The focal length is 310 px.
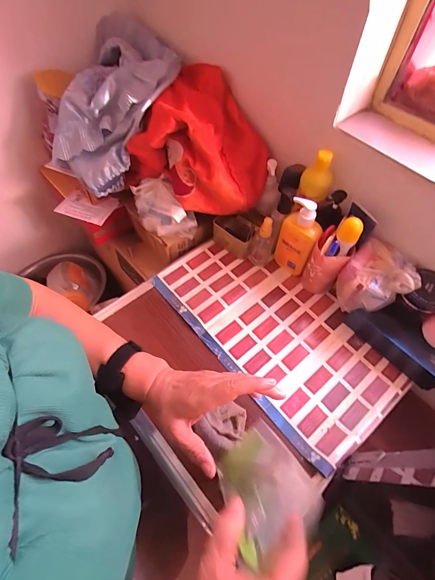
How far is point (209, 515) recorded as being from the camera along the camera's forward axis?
45.5cm

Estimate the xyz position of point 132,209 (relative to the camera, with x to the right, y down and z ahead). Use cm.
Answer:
(-20.7, -19.6, 75.1)

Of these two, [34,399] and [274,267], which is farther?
[274,267]

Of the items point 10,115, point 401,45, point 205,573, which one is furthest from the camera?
point 10,115

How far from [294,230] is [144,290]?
326 millimetres

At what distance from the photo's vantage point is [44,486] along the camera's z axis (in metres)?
0.19

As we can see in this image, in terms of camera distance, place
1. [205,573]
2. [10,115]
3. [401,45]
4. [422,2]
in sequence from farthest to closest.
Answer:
[10,115]
[401,45]
[422,2]
[205,573]

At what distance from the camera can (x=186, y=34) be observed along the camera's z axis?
593 mm

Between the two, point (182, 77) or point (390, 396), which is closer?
point (390, 396)

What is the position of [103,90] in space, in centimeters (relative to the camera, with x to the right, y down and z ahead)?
(-22.4, -39.5, 60.8)

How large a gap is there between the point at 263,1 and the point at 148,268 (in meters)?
0.54

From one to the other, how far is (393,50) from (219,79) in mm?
323

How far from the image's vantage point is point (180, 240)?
2.265 feet

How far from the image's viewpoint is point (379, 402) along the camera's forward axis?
531 mm

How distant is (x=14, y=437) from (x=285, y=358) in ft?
1.50

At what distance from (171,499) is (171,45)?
1019mm

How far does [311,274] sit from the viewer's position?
0.60 meters

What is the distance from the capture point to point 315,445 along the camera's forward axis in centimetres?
49.5

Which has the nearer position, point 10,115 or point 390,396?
point 390,396

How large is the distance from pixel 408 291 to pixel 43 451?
51.3 cm

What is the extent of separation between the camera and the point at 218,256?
2.250 ft

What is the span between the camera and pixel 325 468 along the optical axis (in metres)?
0.47

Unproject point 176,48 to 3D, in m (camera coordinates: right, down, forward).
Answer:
(-0.086, -0.508, 0.648)
